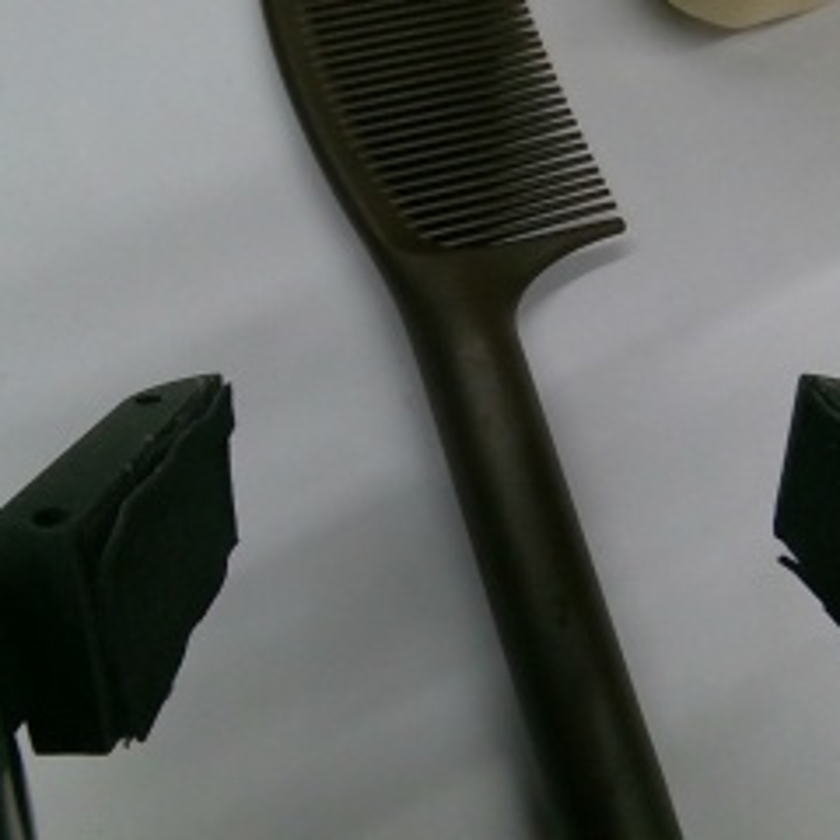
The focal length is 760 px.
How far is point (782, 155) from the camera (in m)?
0.15
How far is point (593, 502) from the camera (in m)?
0.14
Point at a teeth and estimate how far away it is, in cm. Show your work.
Pixel: (446, 99)
Edges: (359, 154), (551, 68)
Size in the image = √((551 - 359)² + (154 - 68)²) = 210 px
Real size ≈ 4.2 cm
Depth = focal length · real size / size in the image = 760 · 4.2 / 210 = 15.2 cm
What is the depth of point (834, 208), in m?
0.15
